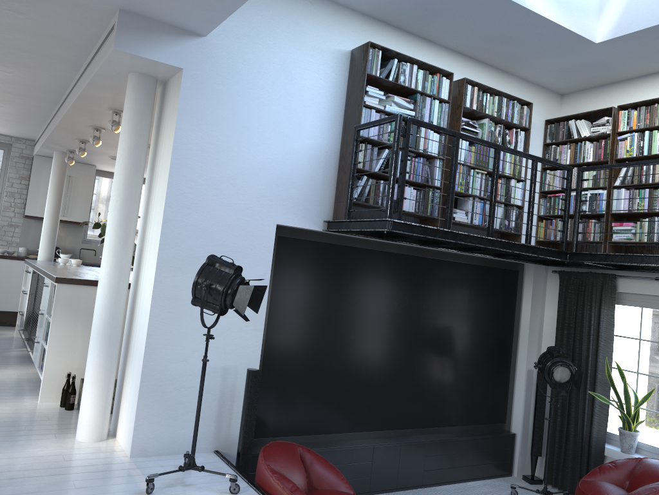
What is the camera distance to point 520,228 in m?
6.14

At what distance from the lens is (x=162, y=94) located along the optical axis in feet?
16.3

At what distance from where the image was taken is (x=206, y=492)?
3790 millimetres

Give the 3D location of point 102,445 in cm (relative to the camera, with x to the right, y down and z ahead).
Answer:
(-177, 173, 446)

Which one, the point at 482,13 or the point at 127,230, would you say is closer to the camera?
the point at 127,230

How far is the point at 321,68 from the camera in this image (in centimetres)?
517

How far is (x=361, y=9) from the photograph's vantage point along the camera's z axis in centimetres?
533

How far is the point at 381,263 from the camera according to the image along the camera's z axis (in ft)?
18.5

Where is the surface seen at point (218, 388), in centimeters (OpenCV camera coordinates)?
(-90, 133, 463)

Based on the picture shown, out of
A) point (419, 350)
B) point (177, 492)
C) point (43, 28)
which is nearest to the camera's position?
point (177, 492)

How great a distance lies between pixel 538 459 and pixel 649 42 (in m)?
4.61

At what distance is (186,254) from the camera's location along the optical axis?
14.8ft

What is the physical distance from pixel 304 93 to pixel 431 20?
145 cm

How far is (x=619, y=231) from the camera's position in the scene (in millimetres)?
5839

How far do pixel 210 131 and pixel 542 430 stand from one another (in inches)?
191

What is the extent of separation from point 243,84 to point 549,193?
3.97 meters

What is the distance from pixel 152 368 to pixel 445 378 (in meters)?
3.16

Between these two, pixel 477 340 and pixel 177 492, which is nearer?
pixel 177 492

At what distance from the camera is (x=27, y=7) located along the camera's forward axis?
4.42 meters

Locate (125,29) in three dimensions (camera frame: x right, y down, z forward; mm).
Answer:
(-1527, -1462, 4276)

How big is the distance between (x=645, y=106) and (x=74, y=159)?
882 cm

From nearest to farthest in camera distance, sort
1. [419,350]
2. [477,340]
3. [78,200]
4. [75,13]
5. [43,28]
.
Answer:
[75,13], [43,28], [419,350], [477,340], [78,200]

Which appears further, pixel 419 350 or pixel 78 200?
pixel 78 200
